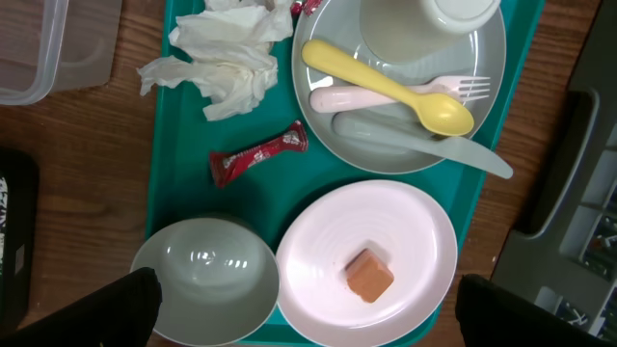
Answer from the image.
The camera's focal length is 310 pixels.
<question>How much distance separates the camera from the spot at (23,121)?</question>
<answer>The spot at (23,121) sits about 0.248 metres away.</answer>
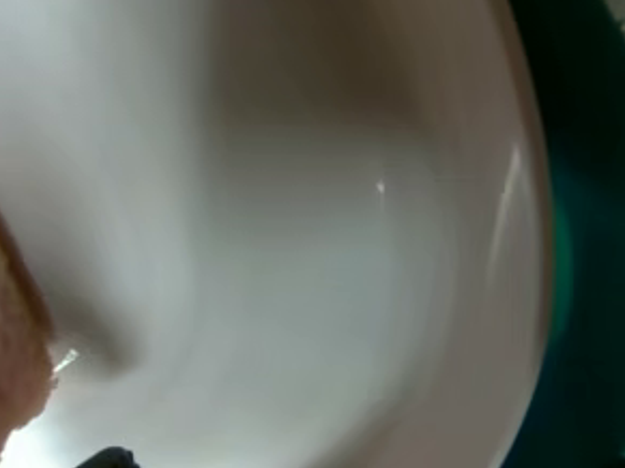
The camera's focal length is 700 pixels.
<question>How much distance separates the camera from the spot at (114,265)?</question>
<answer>The spot at (114,265) sits about 0.096 metres away.</answer>
